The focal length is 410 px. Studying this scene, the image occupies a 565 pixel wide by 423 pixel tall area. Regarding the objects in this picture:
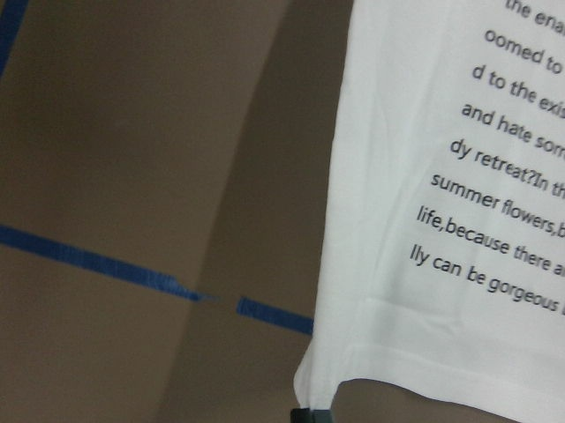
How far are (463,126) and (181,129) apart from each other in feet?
0.488

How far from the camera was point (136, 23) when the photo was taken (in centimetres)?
21.5

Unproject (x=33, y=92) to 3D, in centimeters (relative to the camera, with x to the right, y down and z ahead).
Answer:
(-12.8, -6.3, 21.0)

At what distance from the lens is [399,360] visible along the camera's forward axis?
226 millimetres

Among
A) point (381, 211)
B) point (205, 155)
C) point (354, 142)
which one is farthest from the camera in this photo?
point (205, 155)

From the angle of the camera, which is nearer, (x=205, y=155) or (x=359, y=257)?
(x=359, y=257)

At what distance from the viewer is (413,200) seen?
0.214m

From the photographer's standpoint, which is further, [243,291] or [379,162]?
[243,291]

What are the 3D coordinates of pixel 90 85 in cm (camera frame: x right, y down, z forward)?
(-10.0, -6.7, 21.4)

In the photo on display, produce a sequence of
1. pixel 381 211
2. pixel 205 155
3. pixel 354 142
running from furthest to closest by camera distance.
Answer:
1. pixel 205 155
2. pixel 381 211
3. pixel 354 142

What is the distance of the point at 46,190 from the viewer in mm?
213

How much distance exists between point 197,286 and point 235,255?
27mm

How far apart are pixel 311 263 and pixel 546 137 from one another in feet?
0.482

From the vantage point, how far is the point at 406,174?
20.8 cm

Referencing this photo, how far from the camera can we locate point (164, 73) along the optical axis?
0.218 metres

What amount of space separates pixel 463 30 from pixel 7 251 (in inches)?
10.33

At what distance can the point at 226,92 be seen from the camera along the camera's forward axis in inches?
8.78

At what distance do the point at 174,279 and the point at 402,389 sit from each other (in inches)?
5.47

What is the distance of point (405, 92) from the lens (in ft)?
0.656

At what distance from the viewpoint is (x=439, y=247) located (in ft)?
0.719

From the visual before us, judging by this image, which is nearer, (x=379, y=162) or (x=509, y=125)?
(x=379, y=162)

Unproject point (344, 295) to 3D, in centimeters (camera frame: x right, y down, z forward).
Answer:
(2.5, 3.4, 17.0)

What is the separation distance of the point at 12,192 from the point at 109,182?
0.048m
